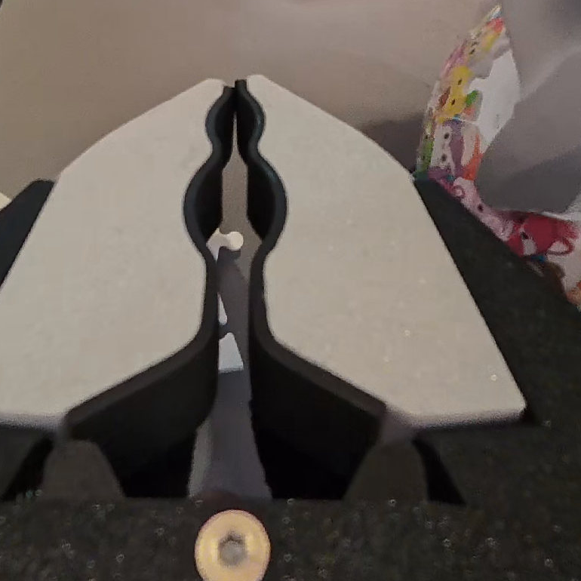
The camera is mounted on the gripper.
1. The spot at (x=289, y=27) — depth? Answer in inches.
9
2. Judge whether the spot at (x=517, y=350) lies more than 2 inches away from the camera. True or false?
True.
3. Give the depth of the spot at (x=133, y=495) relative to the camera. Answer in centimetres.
16
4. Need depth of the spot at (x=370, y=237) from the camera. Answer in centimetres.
9
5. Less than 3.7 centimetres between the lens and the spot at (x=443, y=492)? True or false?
False.
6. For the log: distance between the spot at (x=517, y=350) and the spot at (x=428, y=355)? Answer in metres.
0.01
